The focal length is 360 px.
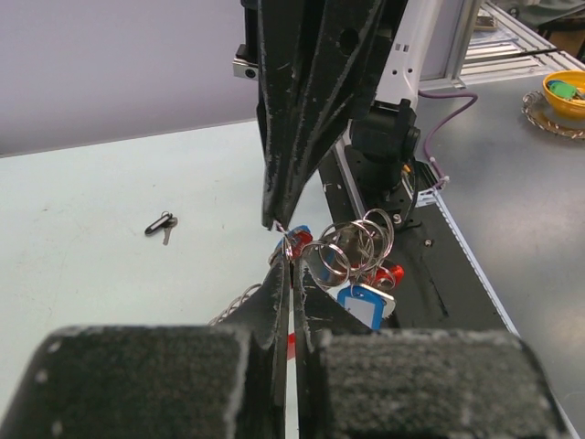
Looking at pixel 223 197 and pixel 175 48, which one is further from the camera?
pixel 175 48

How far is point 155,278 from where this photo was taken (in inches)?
19.17

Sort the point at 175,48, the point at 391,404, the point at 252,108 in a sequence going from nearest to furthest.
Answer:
the point at 391,404 → the point at 175,48 → the point at 252,108

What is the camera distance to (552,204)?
0.522m

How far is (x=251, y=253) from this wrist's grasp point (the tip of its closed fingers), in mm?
360

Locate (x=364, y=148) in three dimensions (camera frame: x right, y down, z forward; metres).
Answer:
(0.092, -0.099, 0.479)

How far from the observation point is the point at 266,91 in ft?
0.470

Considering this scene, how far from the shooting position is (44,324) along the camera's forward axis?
45.2 centimetres

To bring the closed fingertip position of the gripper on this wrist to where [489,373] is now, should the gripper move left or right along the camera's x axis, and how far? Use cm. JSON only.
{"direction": "right", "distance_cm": 1.9}

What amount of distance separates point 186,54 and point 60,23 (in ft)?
0.689

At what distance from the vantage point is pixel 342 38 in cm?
13.5

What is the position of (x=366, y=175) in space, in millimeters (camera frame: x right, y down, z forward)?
(108, -71, 540)

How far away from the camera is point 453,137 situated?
2.099ft

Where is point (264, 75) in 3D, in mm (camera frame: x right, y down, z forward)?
(-12, -59, 142)

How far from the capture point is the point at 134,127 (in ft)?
2.556

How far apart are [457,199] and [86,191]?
615 millimetres

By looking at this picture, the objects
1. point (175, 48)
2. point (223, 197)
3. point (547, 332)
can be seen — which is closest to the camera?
point (547, 332)

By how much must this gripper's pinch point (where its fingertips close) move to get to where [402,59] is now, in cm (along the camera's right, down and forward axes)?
(13.1, -21.4, 28.0)

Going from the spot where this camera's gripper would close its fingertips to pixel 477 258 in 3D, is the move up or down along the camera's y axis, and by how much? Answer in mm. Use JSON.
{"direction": "down", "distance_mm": 30}

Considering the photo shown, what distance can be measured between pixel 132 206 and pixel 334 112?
1.658 ft

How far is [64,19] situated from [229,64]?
288 mm

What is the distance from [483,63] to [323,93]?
84.7 centimetres

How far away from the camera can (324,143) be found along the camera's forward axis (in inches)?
7.32

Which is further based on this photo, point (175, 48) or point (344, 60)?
point (175, 48)

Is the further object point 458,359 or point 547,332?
point 547,332

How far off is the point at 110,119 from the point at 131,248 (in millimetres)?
380

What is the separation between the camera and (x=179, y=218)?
1.830ft
